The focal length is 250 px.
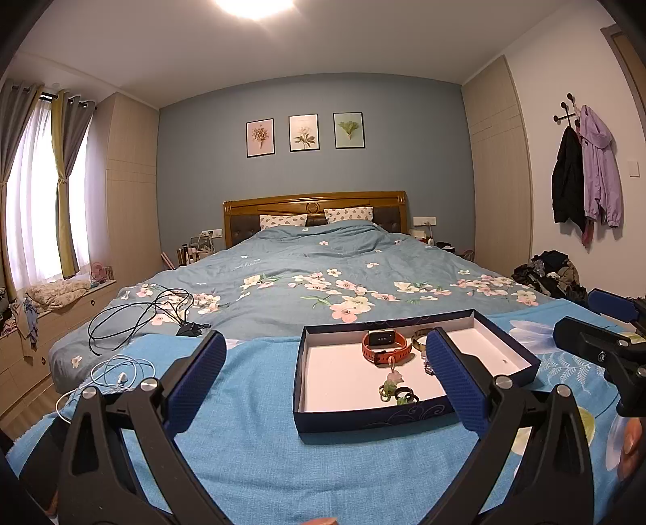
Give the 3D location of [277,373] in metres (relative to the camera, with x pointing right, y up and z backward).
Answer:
(-0.064, -0.150, -0.304)

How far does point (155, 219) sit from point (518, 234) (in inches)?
146.69

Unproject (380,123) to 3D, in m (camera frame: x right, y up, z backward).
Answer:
(0.558, 1.399, -2.213)

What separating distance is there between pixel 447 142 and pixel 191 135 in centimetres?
280.8

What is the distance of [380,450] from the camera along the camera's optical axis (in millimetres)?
174

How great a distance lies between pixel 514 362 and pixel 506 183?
87.23 inches

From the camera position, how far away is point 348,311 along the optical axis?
619 millimetres

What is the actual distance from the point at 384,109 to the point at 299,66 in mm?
987

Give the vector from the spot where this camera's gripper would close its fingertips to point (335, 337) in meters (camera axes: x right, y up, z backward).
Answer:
(0.016, -0.083, -0.243)

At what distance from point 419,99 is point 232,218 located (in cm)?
235.3

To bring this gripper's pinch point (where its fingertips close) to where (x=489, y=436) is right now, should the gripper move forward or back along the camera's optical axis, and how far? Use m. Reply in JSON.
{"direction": "back", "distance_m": 0.090}

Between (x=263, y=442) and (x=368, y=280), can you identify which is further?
(x=368, y=280)

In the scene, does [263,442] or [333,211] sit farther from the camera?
[333,211]

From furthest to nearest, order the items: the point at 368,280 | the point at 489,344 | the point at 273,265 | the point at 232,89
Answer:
the point at 232,89 > the point at 273,265 > the point at 368,280 > the point at 489,344

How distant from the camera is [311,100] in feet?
7.14

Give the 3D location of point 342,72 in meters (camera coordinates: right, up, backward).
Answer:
(0.177, 2.020, -2.096)

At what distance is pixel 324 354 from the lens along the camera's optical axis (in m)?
0.35

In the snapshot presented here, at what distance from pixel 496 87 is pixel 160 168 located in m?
3.69

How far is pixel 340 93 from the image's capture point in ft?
7.08

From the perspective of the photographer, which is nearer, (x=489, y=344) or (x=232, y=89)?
(x=489, y=344)

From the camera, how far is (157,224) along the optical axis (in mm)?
2409

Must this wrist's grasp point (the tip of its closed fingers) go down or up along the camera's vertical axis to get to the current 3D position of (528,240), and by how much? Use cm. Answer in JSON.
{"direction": "up", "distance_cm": 20.7}

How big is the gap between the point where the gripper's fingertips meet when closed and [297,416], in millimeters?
130

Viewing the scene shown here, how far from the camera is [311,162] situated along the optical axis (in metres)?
2.31

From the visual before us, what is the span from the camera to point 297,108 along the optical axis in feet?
7.20

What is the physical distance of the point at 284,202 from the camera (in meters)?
2.31

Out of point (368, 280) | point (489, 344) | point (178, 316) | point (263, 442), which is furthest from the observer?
point (368, 280)
